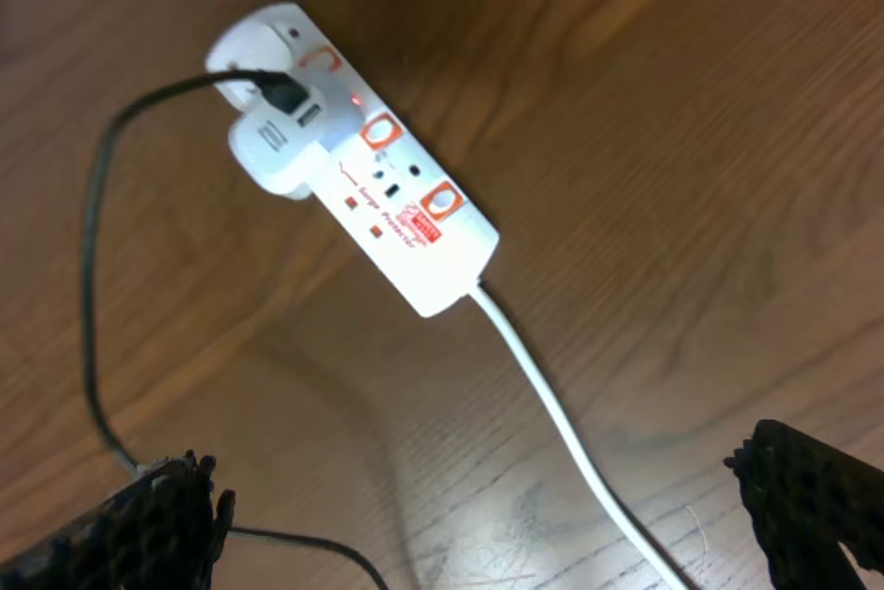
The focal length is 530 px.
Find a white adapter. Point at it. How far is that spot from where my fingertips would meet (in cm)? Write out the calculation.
Where the fingertips would meet: pixel (457, 488), depth ≈ 9.5 cm
White adapter: pixel (338, 148), depth ≈ 28.8 cm
Ahead = object depth − fingertip depth = 28.8 − 9.5 = 19.3 cm
Right of the fingertips ≈ -6.5 cm
Down from the fingertips ≈ -11.3 cm
Straight-line distance = √(ahead² + right² + down²) = √(19.3² + (-6.5)² + (-11.3)²) = 23.3 cm
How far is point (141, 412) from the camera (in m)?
0.347
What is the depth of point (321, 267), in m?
0.335
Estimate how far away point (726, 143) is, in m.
0.314
